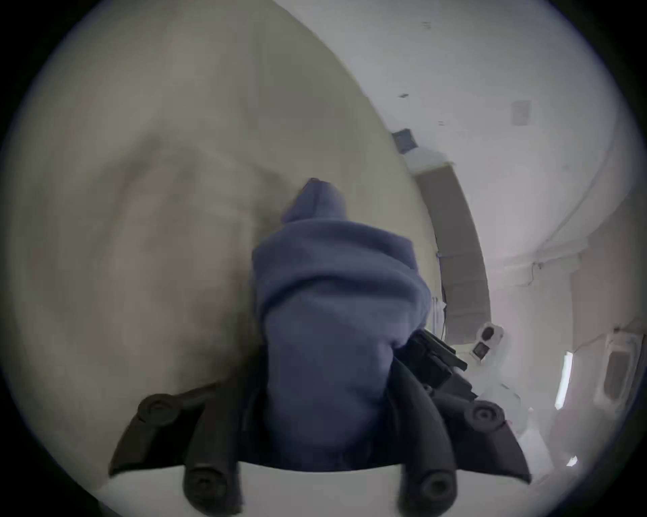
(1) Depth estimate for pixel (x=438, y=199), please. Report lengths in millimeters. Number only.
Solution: 1017
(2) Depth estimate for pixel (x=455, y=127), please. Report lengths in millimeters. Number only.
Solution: 792
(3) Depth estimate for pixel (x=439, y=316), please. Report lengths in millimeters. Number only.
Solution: 704
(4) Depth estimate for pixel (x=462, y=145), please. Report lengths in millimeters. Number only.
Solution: 909
